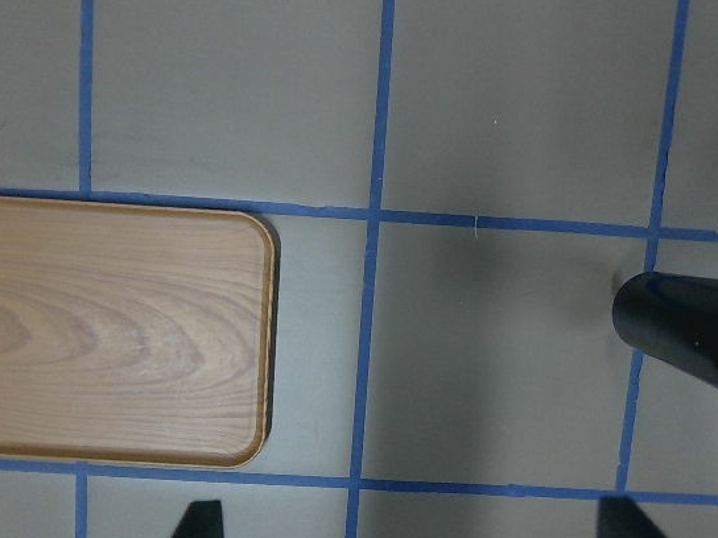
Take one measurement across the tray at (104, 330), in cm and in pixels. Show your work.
Real span ≈ 22.2 cm
Edge pixels: (93, 459), (106, 205)
Span in pixels = √((106 - 93)² + (459 - 205)²) = 254 px
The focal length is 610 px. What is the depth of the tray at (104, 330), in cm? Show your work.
Depth = focal length · real span / span in pixels = 610 · 22.2 / 254 = 53.3 cm
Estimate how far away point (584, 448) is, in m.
0.548
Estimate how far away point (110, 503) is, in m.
0.543
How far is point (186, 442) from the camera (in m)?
0.535
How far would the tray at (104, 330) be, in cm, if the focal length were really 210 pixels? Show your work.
Depth = focal length · real span / span in pixels = 210 · 22.2 / 254 = 18.4 cm
